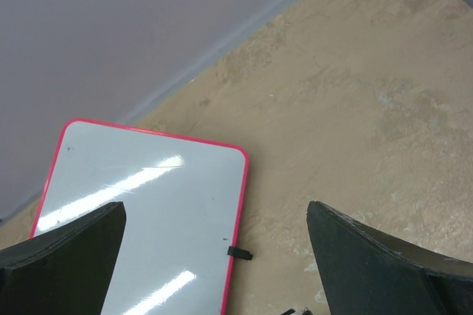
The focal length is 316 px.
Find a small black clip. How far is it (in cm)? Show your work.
Position in the image: (239, 252)
Edge pixels: (227, 250), (252, 258)
Size in pixels = sqrt((252 - 227)^2 + (258 - 250)^2) = 26 px
Physical size: about 3.9 cm
Distance = focal length * physical size / size in pixels = 316 * 3.9 / 26 = 47.4 cm
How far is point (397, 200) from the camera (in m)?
0.40
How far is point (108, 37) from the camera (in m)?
0.55
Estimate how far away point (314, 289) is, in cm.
41.4
